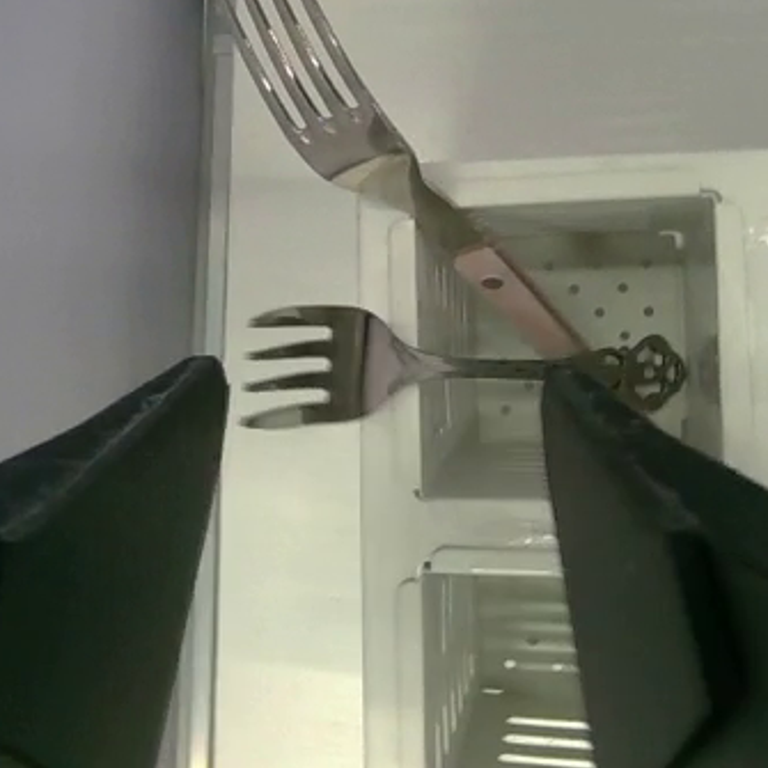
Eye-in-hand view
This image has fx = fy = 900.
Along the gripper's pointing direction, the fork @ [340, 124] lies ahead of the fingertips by 8.0 cm.
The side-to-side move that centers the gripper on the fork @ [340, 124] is 1.3 cm left.
